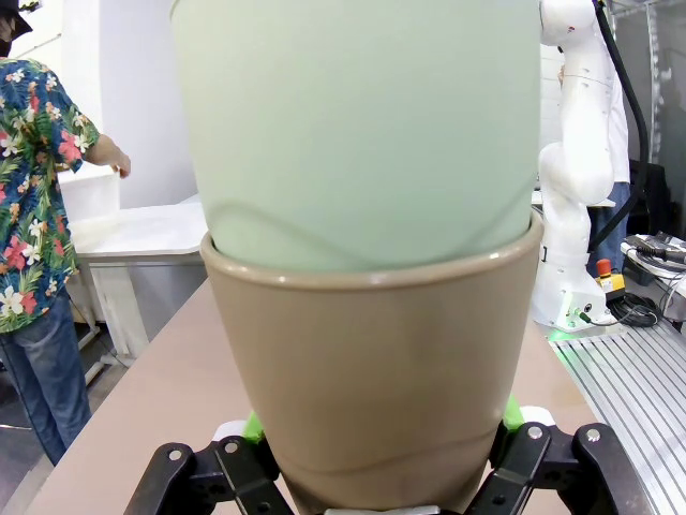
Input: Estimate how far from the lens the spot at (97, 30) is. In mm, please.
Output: ~1363mm
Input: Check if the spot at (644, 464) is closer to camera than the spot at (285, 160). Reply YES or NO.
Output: NO
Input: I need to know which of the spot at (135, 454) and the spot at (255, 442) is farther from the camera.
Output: The spot at (135, 454)
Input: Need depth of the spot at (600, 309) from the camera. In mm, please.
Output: ~771mm
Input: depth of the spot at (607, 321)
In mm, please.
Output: ~764mm
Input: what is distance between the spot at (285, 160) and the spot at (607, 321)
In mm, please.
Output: ~958mm
